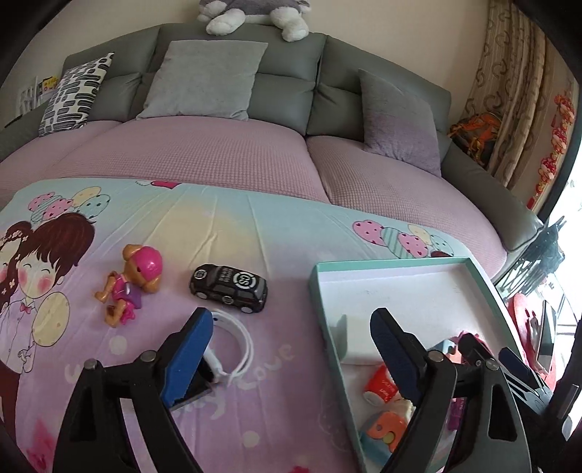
Input: Depth reading at the spot at (410, 329) (centimeters)?
Output: 20.9cm
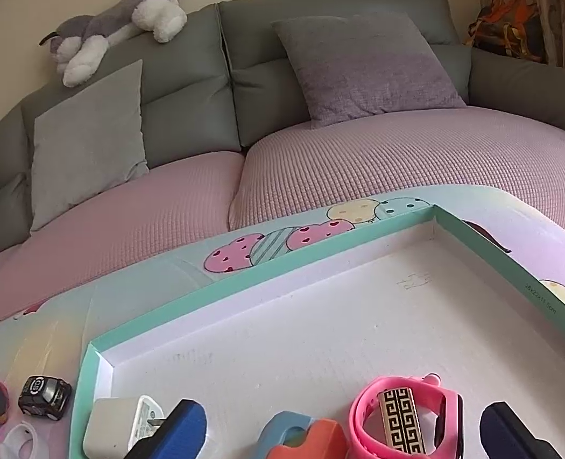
Input: Depth reading at the spot at (537, 225) (centimeters)?
Output: 24.6cm
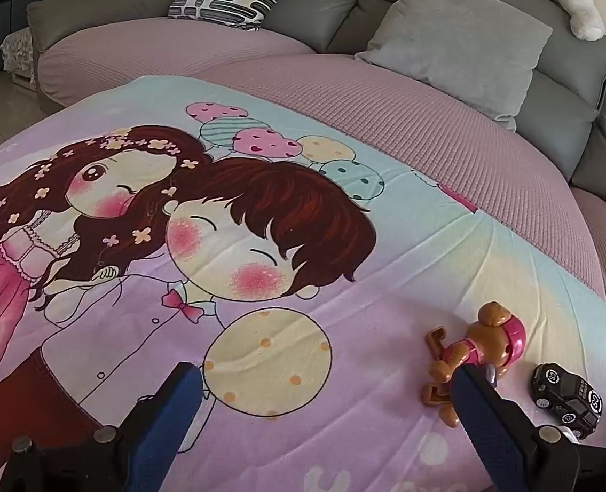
Input: Depth reading at the spot at (481, 417) (centimeters)?
Output: 7.8cm
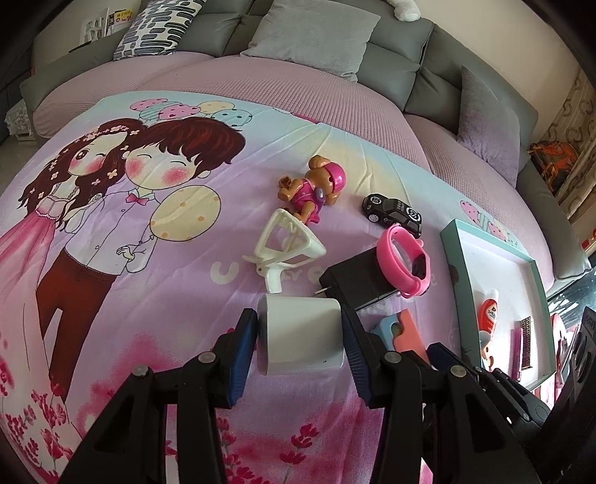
Input: Depth reading at the spot at (313, 103) (centimeters)?
Output: 38.1cm
